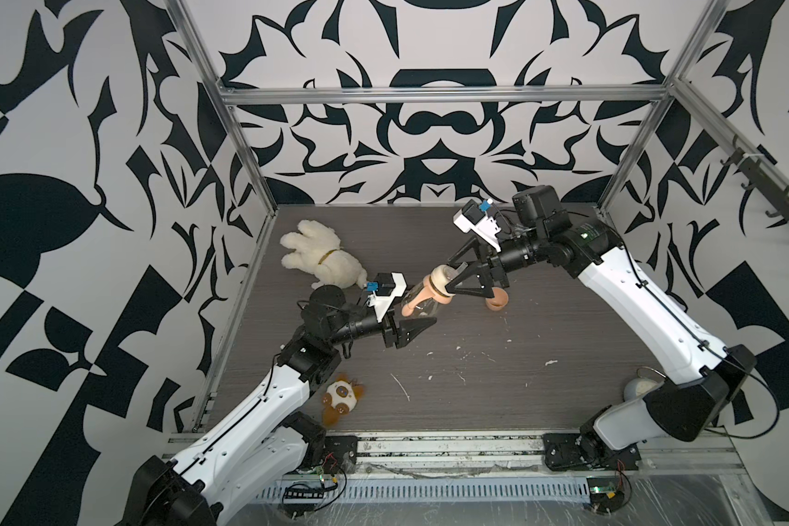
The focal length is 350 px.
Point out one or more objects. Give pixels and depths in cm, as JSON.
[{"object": "white perforated cable duct", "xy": [466, 490], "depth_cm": 71.9}, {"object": "small brown white plush toy", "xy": [341, 397], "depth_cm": 80.5}]
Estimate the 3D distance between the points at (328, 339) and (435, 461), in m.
0.40
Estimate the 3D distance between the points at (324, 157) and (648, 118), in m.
0.97
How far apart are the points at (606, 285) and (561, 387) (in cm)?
48.0
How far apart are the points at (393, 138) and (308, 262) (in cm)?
44.9
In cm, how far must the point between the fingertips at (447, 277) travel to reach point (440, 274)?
1.7
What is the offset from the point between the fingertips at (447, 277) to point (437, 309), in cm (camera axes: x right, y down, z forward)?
-1.7, 6.3, 2.1
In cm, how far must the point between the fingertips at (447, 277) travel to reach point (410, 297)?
10.7
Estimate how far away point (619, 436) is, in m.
0.61
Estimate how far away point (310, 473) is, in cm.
72.1
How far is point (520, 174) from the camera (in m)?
1.19
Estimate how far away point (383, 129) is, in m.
1.05
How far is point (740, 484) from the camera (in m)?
0.73
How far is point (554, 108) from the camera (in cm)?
99.4
